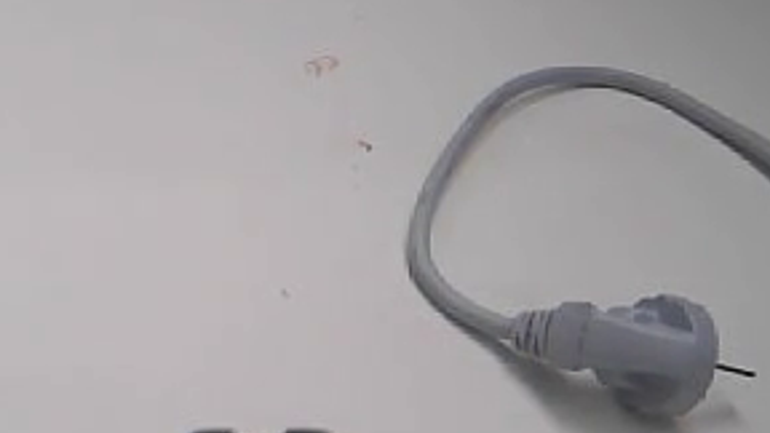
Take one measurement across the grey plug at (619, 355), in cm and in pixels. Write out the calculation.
Actual size ~ 5.5 cm
Edges: (525, 355), (717, 355)
Apparent size = 717 - 525 = 192 px
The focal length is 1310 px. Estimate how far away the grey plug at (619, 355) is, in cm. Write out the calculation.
Depth = focal length * actual size / apparent size = 1310 * 5.5 / 192 = 37.5 cm
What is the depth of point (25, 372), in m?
0.406
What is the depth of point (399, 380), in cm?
40.3
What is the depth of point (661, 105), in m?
0.540
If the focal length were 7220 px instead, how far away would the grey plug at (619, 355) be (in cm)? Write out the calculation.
Depth = focal length * actual size / apparent size = 7220 * 5.5 / 192 = 206.8 cm
